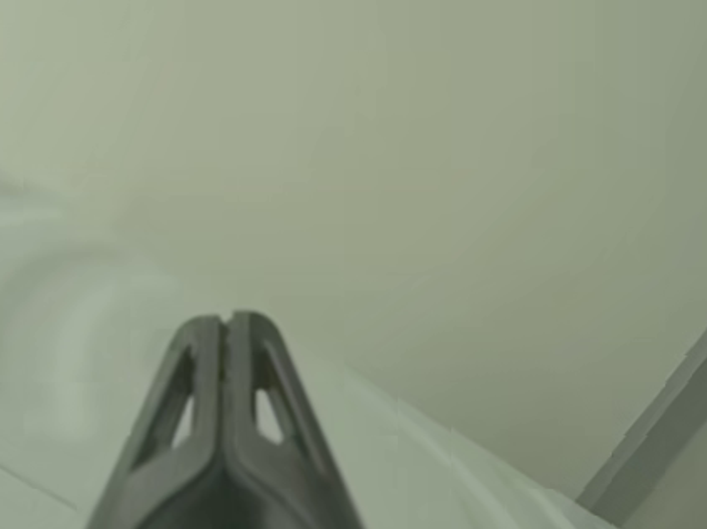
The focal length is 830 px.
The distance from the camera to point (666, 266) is 907 mm.
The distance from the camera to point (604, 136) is 873 mm.
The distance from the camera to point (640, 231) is 897 mm.
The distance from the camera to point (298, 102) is 829 mm.
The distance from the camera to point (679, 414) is 1003 mm.
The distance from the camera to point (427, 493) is 523 mm.
